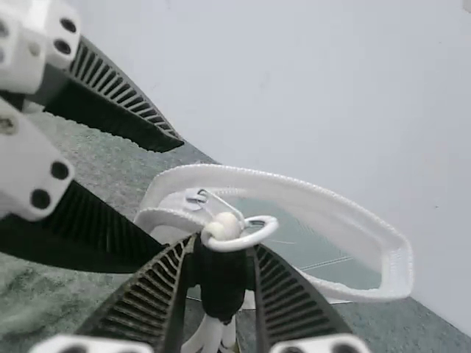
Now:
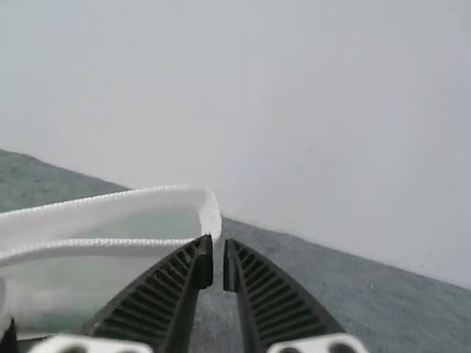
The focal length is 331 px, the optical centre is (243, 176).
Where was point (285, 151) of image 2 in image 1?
[410, 193]
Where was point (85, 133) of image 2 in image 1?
[225, 120]
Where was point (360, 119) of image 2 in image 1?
out of view
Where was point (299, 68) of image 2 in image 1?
[457, 115]
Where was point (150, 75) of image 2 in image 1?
[300, 84]
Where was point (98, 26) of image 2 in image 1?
[270, 31]
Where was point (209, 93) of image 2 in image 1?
[350, 115]
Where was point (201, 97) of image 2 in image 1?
[341, 116]
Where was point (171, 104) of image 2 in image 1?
[309, 115]
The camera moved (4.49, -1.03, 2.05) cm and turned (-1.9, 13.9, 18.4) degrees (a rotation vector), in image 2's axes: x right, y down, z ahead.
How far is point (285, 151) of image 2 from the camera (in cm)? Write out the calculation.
Match in image 1: (410, 193)
Lens distortion: small
Corrected for the turn = (410, 193) rotated by (1.9, -13.9, -18.4) degrees = (315, 144)
Disparity in x = 315 - 285 = 30 px
Pixels from centre = 315 - 243 = 72 px
Depth = (focal length * move right - pixels from centre * move ahead) / disparity = (331 * 4.49 - 72 * 2.05) / 30 = (1486.19 - 147.6) / 30 = 1338.59 / 30 = 44.6 cm
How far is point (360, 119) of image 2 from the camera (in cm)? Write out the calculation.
Match in image 1: out of view, so can't triangulate
Depth: about 42.1 cm
